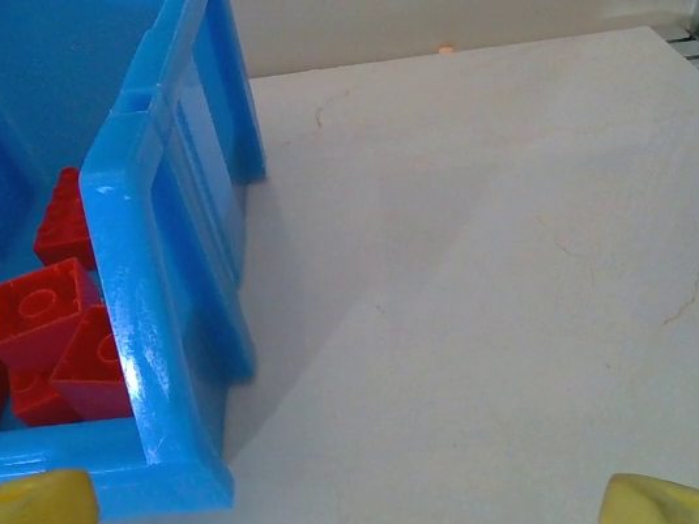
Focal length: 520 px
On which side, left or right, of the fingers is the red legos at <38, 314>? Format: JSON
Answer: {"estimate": "left"}
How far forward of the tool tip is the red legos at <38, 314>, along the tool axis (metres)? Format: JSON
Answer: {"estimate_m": 0.088}
